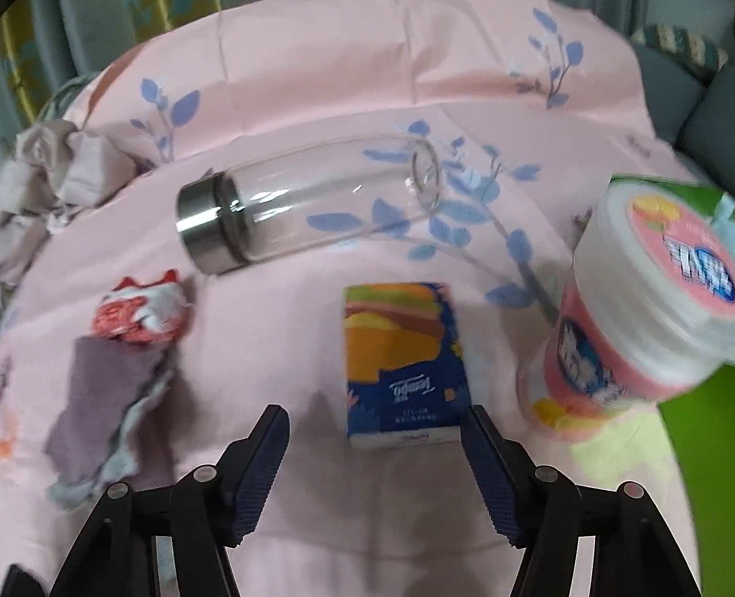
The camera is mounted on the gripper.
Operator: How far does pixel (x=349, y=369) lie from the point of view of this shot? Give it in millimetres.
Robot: 127 millimetres
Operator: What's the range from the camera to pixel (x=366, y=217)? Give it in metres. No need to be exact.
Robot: 0.22 metres
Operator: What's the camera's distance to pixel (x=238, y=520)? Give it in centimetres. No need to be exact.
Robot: 6 centimetres
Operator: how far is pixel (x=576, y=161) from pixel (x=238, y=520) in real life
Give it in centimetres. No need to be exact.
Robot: 38 centimetres
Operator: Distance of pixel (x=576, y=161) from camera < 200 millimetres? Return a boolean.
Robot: false
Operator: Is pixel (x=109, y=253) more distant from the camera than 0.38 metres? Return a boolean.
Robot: false
